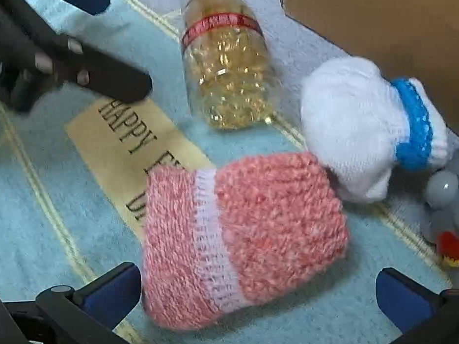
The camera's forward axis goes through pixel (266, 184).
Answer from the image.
Give the position of the pink-and-white knitted sock roll in the camera frame (x right, y down, z forward), in centimeters.
Answer:
-0.9, 1.9, 13.1
